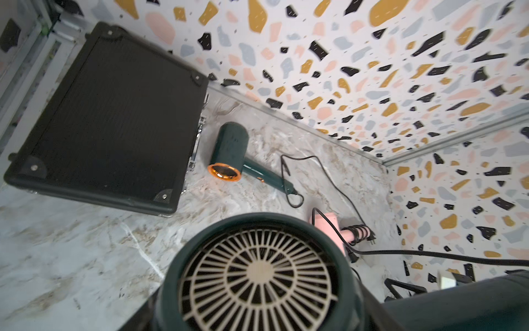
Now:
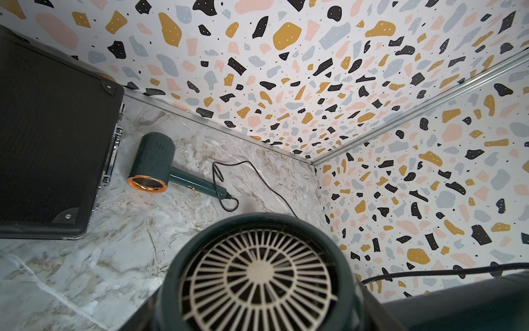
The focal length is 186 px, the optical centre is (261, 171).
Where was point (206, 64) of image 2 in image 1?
[285, 50]
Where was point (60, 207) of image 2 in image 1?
[159, 187]
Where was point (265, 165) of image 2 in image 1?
[332, 162]
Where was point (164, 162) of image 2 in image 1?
[239, 152]
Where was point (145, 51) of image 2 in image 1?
[229, 41]
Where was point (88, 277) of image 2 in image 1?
[174, 252]
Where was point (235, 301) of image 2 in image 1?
on the gripper
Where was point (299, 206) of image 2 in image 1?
[367, 211]
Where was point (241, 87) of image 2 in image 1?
[318, 74]
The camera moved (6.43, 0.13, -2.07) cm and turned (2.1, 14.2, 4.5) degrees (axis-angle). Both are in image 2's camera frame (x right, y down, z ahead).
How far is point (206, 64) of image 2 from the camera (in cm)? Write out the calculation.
Same point in image 1: (285, 50)
Lens distortion: small, but non-square pixels can throw off triangulation
Depth ≈ 46.8 cm
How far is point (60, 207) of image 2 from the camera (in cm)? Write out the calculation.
Same point in image 1: (159, 187)
Lens distortion: small
With the camera's turn undone = (159, 187) rotated by (-2.1, -14.2, -4.5) degrees = (90, 209)
Disparity in x = 90 - 60 = 30 px
Pixels from centre = 90 - 261 = -171 px
Depth = (focal length × move right - pixels from centre × move ahead) / disparity = (186 × 6.43 - (-171) × (-2.07)) / 30 = (1195.98 - 353.97) / 30 = 842.01 / 30 = 28.1 cm
